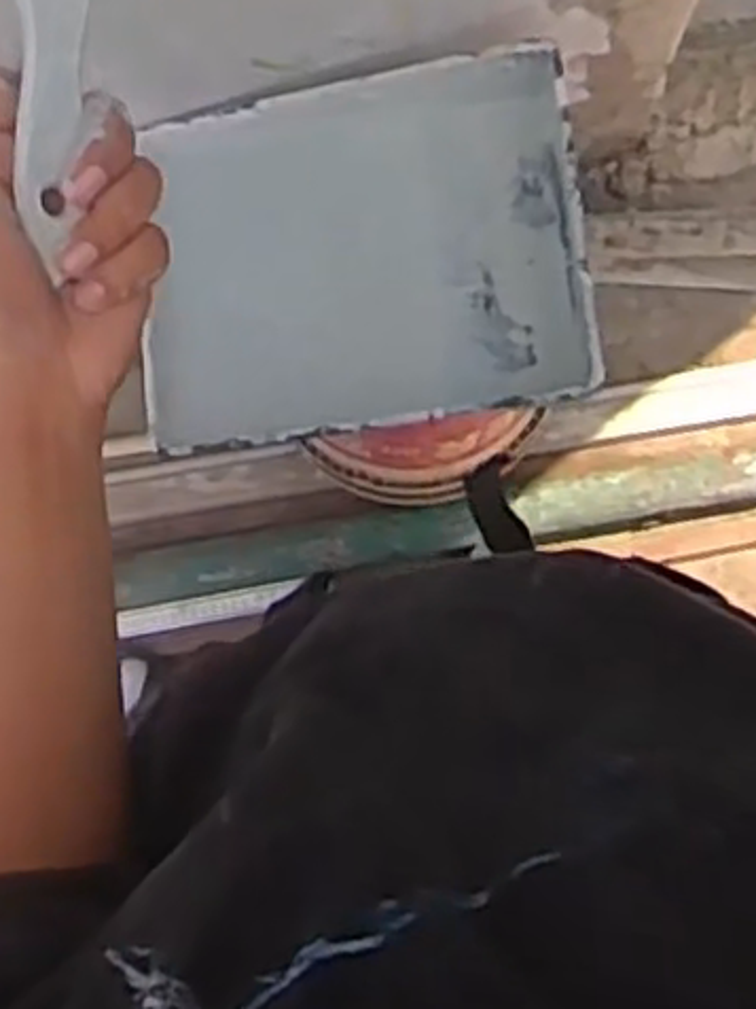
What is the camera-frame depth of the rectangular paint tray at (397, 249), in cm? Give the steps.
Opposite edges: (145, 325), (585, 257)
Actual size across the view ≈ 35.2 cm
Size in the image = √((585 − 145)² + (325 − 257)²) = 445 px
Focal length ≈ 1340 px
Distance = focal length × actual size ÷ size in the image = 1340 × 35.2 ÷ 445 = 106.0 cm
